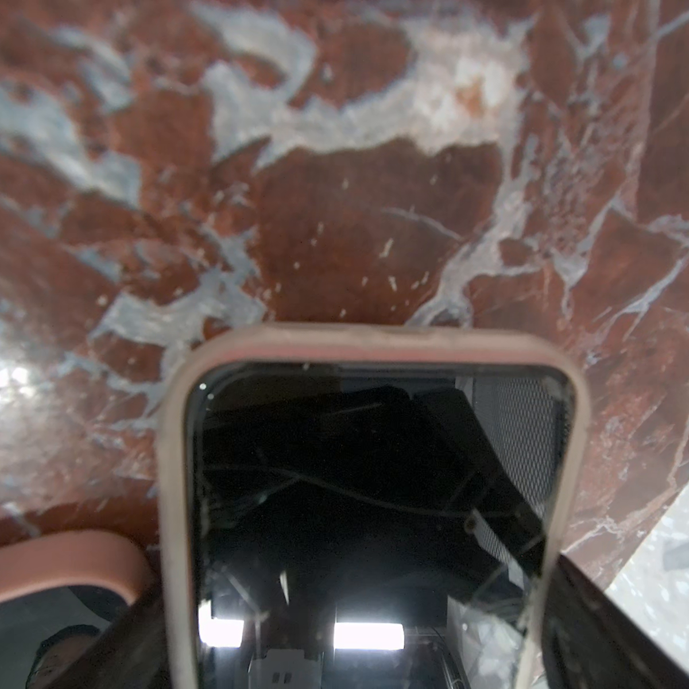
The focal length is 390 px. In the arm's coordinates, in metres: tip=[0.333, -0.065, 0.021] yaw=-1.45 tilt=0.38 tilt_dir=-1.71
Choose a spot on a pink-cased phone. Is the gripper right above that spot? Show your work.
Pink-cased phone: at (77, 558)
Spot straight below the gripper: (371, 567)
Error right in the picture: about -0.057 m
Error up in the picture: about 0.022 m
Picture right, in the arm's axes = (cos(yaw), sin(yaw)) = (cos(-1.45), sin(-1.45)) = (0.121, -0.993)
Picture up, in the arm's axes = (-sin(yaw), cos(yaw)) = (0.993, 0.121)
Move = error right * picture right + error up * picture up = -0.057 * (0.121, -0.993) + 0.022 * (0.993, 0.121) = (0.015, 0.059) m
Target = tip + move = (0.333, -0.065) + (0.015, 0.059) = (0.348, -0.006) m
Length of the move = sqrt(0.015^2 + 0.059^2) = 0.061 m
Lined up (within 0.02 m)? 0.061 >= 0.02, so no
